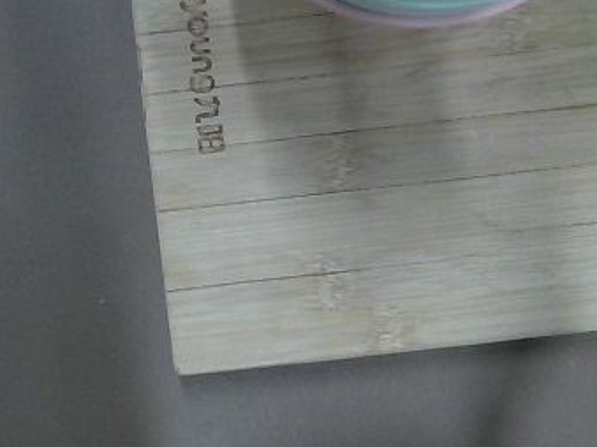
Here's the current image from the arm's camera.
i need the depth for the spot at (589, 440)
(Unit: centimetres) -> 33.6
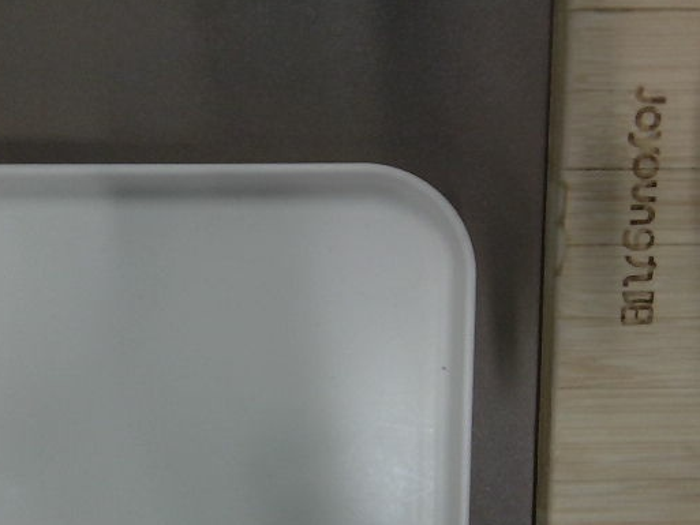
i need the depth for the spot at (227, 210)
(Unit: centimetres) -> 20.4
